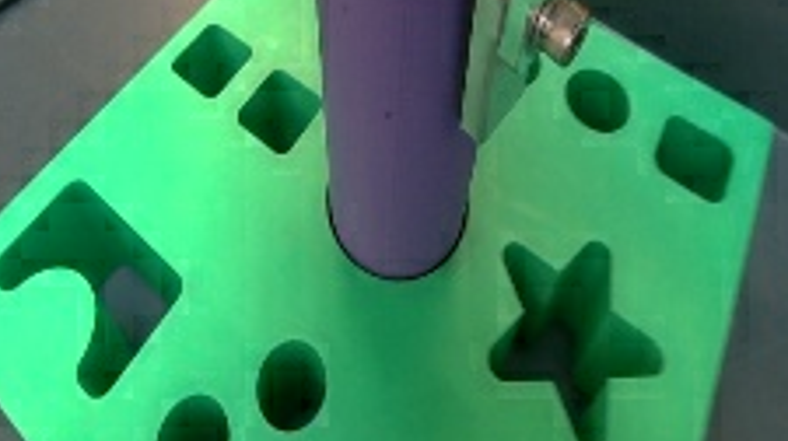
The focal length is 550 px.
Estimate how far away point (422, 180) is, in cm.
14.8
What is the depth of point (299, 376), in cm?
18.5
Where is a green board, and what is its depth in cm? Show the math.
Position in the image: (173, 316)
Opposite edges: (10, 207), (716, 372)
Span in the image = sqrt((716 - 10)**2 + (372 - 207)**2) = 725 px
True span ~ 24.3 cm
Distance from the camera = focal length * true span / span in the image = 550 * 24.3 / 725 = 18.4 cm
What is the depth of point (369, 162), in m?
0.146
